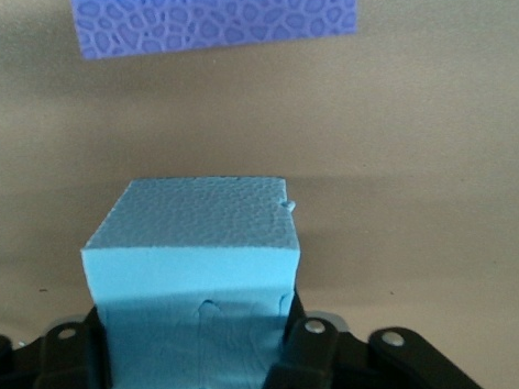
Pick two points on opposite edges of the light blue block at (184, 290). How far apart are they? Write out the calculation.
Actual span: about 5.4 cm
Edge pixels: (92, 292), (293, 289)
Span in pixels = sqrt((293 - 92)^2 + (292 - 289)^2) = 201 px
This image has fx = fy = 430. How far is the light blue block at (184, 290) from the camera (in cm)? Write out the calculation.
Depth = focal length * actual span / span in pixels = 430 * 5.4 / 201 = 11.6 cm
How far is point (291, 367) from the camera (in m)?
0.094
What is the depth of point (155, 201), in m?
0.141
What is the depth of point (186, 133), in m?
0.154
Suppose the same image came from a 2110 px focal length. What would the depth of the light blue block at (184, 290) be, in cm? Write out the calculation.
Depth = focal length * actual span / span in pixels = 2110 * 5.4 / 201 = 56.7 cm
